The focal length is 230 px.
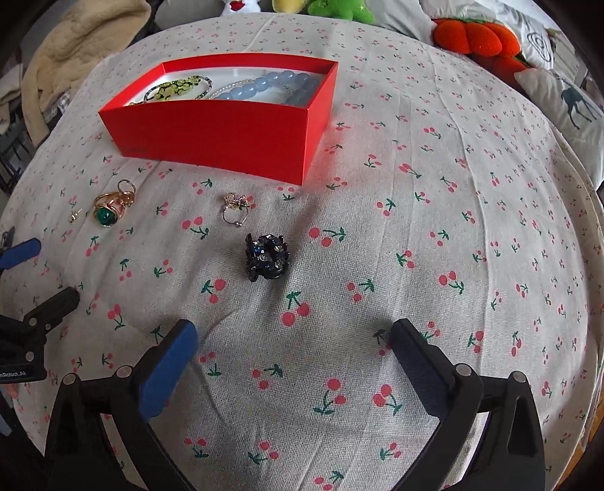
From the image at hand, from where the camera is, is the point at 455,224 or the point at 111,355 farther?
the point at 455,224

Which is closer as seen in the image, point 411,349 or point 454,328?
point 411,349

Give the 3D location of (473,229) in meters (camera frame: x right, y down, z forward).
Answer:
(0.124, -0.018, 0.126)

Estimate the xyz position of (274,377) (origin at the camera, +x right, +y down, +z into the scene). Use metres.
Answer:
(-0.009, 0.052, 0.090)

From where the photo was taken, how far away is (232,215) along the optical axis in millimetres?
132

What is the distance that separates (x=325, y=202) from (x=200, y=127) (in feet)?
0.292

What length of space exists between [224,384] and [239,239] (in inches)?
3.00

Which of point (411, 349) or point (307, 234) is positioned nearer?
point (411, 349)

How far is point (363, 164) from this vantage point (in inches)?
5.78

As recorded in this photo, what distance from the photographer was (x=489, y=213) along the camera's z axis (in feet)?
0.434

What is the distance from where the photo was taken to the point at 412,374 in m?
0.077

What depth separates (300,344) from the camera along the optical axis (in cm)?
9.8

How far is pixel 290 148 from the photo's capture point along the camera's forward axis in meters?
0.119

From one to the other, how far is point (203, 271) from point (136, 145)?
5.13 inches

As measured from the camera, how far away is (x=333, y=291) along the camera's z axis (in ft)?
0.364

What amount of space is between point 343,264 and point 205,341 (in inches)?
3.05

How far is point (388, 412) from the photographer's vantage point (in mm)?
81

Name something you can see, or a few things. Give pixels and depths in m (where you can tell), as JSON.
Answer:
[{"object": "green-stone ring", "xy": [107, 212]}, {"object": "cherry-print cloth", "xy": [433, 212], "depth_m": 0.130}, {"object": "small silver ring", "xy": [236, 212]}, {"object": "dark jewelled ring", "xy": [267, 261]}]
